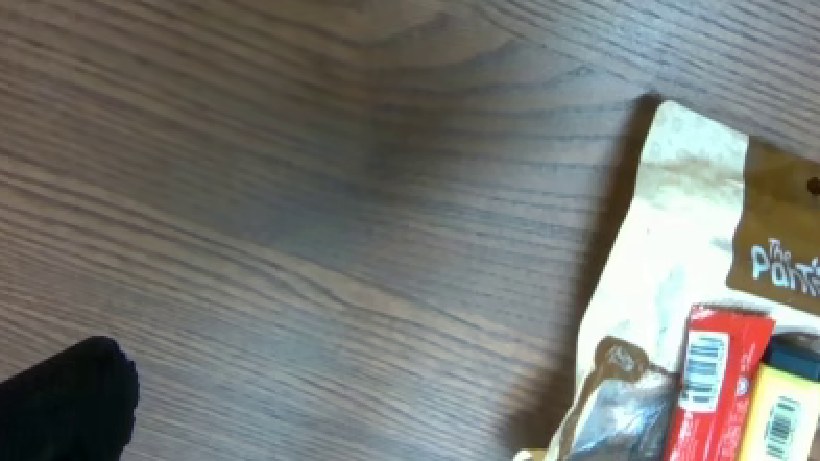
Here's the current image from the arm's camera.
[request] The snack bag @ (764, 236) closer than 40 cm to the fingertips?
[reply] Yes
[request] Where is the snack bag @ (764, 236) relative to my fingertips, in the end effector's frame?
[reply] Right by 11.2 cm, down by 7.9 cm, forward by 15.0 cm
